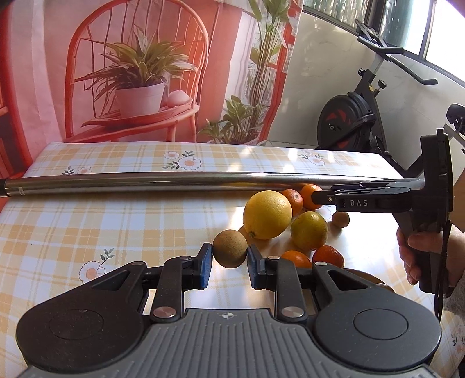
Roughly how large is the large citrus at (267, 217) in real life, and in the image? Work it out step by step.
Actual span ≈ 5.5 cm
Opposite edges: (267, 190), (267, 239)
Span in the image = 239 - 190 = 49 px
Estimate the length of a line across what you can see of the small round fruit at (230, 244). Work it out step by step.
Actual span ≈ 2.7 cm
Opposite edges: (229, 268), (231, 229)
Span in the image = √((231 - 229)² + (268 - 229)²) = 39 px
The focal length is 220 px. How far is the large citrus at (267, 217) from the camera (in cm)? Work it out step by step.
Depth = focal length · actual span / span in the image = 220 · 5.5 / 49 = 24.7 cm
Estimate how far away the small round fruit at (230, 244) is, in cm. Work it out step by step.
Depth = focal length · actual span / span in the image = 220 · 2.7 / 39 = 15.2 cm
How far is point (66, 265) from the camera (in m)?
0.180
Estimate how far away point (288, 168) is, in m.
0.392
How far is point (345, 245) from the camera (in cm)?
26.7
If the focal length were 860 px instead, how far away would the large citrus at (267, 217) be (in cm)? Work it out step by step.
Depth = focal length · actual span / span in the image = 860 · 5.5 / 49 = 96.5 cm
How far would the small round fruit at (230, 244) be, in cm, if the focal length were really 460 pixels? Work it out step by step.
Depth = focal length · actual span / span in the image = 460 · 2.7 / 39 = 31.8 cm
